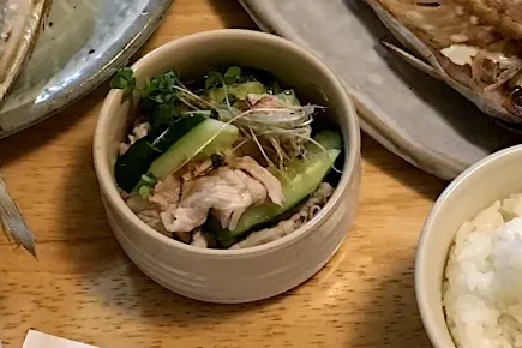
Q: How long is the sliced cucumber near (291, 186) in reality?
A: 6.2 centimetres
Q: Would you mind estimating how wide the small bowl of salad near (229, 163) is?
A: 10.5 centimetres
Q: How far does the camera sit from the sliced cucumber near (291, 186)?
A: 58.7 centimetres
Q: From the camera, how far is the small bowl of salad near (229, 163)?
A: 59.1 centimetres
